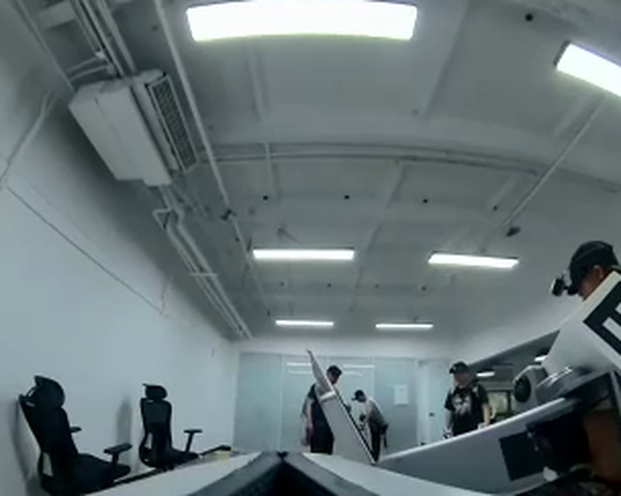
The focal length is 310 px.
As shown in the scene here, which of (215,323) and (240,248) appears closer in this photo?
(240,248)

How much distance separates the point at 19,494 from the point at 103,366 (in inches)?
55.57

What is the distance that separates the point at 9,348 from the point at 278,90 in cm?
291.8

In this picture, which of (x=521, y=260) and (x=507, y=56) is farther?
(x=521, y=260)

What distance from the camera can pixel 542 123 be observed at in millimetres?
2789

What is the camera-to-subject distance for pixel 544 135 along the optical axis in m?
2.914

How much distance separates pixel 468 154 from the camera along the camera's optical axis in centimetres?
314.9

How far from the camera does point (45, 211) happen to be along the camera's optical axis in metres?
1.869

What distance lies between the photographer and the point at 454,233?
4.749 m

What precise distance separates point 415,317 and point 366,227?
2.939 metres

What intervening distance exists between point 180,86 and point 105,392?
2.991 metres

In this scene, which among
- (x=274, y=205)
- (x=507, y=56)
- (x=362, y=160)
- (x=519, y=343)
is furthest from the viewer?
(x=519, y=343)

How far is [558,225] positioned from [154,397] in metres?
6.148

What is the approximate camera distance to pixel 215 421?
5.275m

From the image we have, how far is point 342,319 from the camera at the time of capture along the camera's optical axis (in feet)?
21.162

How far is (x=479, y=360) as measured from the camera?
5.746 meters

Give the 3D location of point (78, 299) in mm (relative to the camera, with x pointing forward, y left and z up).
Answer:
(2212, 1997, -380)

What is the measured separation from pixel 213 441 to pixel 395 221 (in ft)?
17.063

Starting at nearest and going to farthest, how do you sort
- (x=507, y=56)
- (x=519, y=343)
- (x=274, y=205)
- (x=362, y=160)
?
(x=507, y=56), (x=362, y=160), (x=274, y=205), (x=519, y=343)

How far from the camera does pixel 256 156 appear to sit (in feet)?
10.532

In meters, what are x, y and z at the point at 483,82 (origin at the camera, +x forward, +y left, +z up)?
(2.517, -1.536, 1.509)

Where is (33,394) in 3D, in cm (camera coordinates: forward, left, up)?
(137.3, 177.6, -88.3)

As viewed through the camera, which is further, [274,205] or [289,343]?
[289,343]
